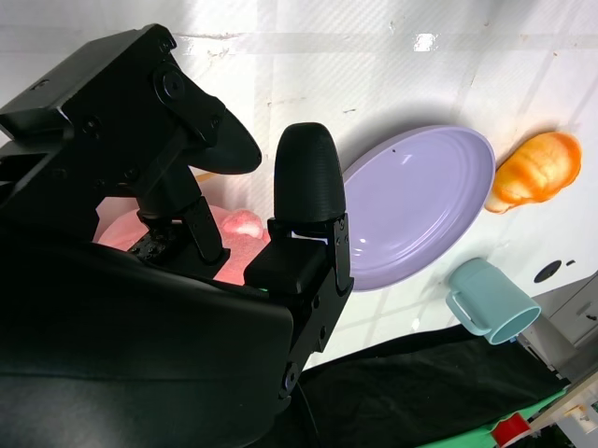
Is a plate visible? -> yes
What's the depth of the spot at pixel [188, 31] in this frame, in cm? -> Estimated at 20.5 cm.
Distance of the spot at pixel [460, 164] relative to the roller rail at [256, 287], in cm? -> I can't answer that: there isn't a roller rail in the photo.
